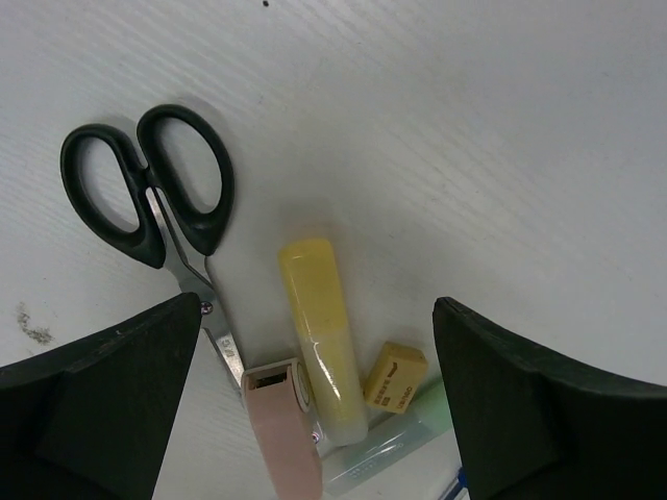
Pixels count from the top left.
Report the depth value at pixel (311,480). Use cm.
About 18.8 cm

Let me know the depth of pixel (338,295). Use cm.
About 17.8 cm

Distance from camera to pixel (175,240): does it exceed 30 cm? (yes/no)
No

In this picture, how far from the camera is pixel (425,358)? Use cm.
About 20.4 cm

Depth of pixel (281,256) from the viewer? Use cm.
About 16.9 cm

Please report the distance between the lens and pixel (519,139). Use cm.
About 17.0 cm

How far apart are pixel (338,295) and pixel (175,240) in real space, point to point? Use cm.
About 7.3 cm

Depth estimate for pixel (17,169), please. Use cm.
About 15.8 cm

